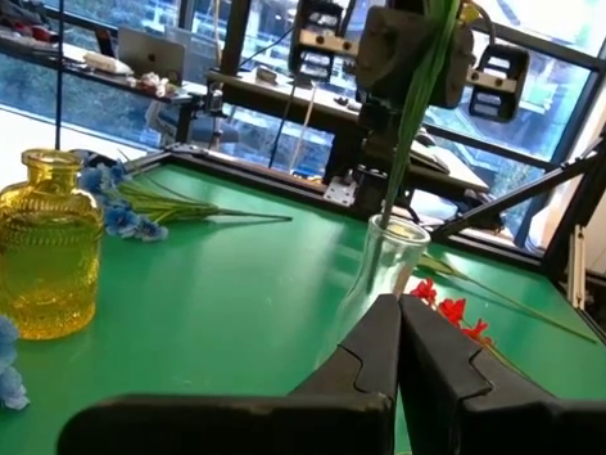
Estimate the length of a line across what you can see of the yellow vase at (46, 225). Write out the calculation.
True size ≈ 13.9 cm
Endpoints: (46, 149), (46, 338)
Apparent size = 338 − 149 = 189 px
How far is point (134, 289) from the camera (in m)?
0.397
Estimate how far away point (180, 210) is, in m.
0.554
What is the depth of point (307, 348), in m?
0.394
